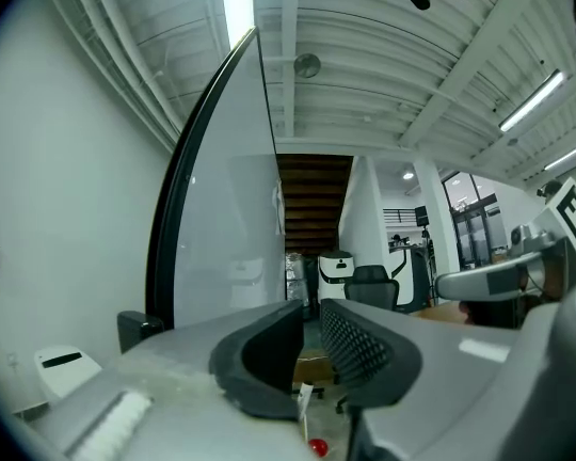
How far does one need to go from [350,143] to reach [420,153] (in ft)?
3.628

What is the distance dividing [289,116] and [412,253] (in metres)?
2.307

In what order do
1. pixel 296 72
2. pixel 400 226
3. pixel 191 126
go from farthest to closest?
pixel 400 226, pixel 296 72, pixel 191 126

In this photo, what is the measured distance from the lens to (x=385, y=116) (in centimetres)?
144.6

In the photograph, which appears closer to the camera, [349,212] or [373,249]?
[373,249]

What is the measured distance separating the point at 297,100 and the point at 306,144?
1.695 feet

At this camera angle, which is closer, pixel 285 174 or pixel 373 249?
pixel 373 249

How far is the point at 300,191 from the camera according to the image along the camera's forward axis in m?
2.485

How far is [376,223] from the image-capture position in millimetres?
1820

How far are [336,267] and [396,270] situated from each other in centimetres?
83.7

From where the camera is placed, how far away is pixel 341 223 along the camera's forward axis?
119.27 inches

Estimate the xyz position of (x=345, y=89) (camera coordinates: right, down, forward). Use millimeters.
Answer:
(549, -1419, 1201)

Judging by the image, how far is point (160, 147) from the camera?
1.587 meters

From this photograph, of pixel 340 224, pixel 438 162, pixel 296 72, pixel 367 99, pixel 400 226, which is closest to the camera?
pixel 296 72

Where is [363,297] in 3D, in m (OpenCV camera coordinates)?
(0.680, 0.631, 1.351)

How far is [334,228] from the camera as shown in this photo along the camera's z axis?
3.089m

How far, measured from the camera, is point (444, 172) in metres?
3.176

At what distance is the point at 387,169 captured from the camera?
3186 millimetres

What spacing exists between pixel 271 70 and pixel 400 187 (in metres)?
4.472

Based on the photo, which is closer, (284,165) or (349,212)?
(284,165)

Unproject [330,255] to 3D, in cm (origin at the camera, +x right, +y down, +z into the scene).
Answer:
(64.4, 39.5, 242.3)

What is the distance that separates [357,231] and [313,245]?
1063 mm

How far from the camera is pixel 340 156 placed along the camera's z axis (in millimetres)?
2098
